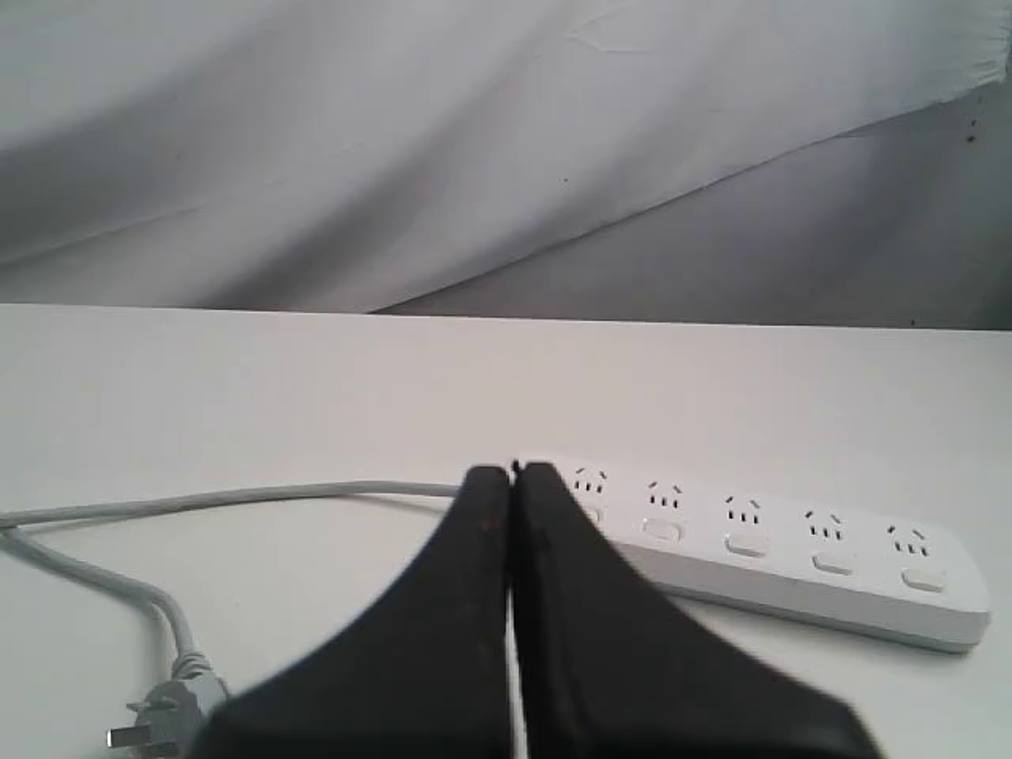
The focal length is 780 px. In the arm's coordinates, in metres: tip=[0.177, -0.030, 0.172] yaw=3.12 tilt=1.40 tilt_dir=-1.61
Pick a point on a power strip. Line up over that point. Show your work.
Power strip: at (894, 577)
Spot straight below the gripper: below the picture
Error right in the picture ≈ 0.205 m
Error up in the picture ≈ 0.183 m
Picture right, in the arm's axes = (cos(yaw), sin(yaw)) = (cos(3.12), sin(3.12)) = (-1.000, 0.022)
Picture up, in the arm's axes = (-sin(yaw), cos(yaw)) = (-0.022, -1.000)
Move = error right × picture right + error up × picture up = 0.205 × (-1.000, 0.022) + 0.183 × (-0.022, -1.000) = (-0.209, -0.178) m
Target = tip + move = (0.177, -0.030) + (-0.209, -0.178) = (-0.032, -0.208) m
Distance to move = √((-0.209)² + (-0.178)²) = 0.275 m
Lined up already (within 0.02 m)? 0.275 ≥ 0.02, so no
